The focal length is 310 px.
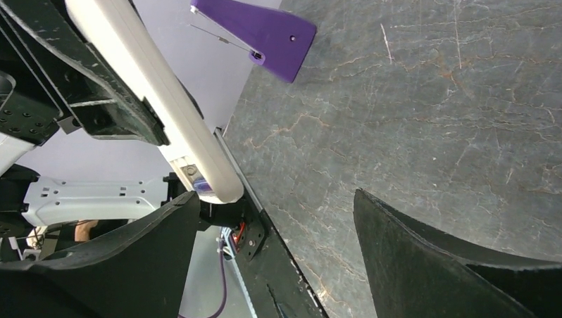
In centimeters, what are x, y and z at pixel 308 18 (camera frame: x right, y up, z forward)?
(5.1, 25.8, 55.9)

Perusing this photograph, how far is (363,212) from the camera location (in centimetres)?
13.1

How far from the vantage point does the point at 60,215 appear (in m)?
0.424

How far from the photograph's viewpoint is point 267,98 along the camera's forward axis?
0.616m

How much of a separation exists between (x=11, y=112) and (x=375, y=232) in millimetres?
335

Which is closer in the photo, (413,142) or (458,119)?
(458,119)

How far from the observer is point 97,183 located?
45.4 cm

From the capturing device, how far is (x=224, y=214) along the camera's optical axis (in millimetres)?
534

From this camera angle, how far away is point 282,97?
0.567 m

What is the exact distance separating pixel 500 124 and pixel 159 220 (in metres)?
0.280

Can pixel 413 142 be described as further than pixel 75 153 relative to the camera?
No

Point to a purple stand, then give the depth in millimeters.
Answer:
(260, 30), 497 millimeters

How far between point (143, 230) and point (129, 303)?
21mm

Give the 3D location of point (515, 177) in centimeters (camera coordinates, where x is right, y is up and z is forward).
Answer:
(18.6, -1.5, 24.0)

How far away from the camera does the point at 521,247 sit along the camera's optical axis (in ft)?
0.745

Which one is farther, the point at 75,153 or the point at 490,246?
the point at 75,153

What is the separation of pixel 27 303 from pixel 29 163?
0.805 m

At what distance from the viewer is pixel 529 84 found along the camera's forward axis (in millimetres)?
248
